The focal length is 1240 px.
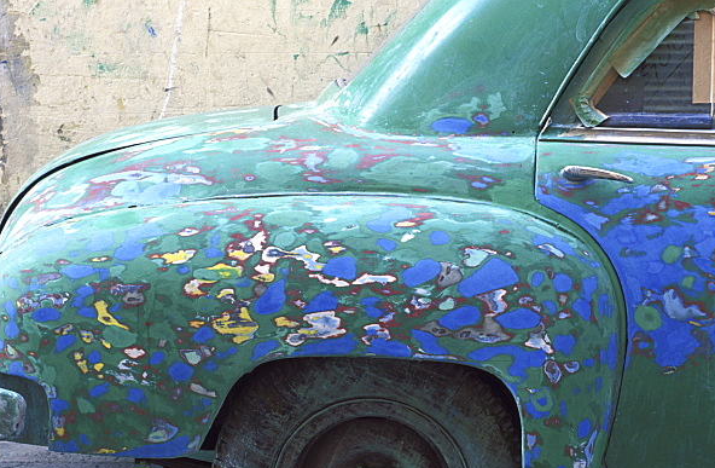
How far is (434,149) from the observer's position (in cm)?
300

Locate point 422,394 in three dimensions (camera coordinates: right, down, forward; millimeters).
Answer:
(153, 381, 2923)

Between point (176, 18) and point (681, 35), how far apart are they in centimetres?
269

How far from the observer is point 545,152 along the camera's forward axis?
2968 millimetres

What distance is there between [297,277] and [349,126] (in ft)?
1.68

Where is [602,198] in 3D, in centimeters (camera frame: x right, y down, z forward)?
(57, -8, 290)

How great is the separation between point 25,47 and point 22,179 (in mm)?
548

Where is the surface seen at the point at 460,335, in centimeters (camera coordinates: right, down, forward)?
(24, 23, 281)

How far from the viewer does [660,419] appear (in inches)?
113

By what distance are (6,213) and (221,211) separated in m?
0.85

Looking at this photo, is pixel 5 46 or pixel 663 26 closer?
pixel 663 26

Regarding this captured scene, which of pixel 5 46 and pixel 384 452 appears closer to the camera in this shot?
pixel 384 452

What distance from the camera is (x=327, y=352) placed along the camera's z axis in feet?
9.28

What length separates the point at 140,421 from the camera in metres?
2.88

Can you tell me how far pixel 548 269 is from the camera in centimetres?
281

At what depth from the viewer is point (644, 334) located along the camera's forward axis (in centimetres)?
285

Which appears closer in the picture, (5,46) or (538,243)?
(538,243)

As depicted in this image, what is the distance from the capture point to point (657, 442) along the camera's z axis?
2885 mm

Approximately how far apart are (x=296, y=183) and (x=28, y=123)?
2.56 meters

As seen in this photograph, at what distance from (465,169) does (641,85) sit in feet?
1.60

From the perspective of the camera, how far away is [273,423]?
9.67 ft
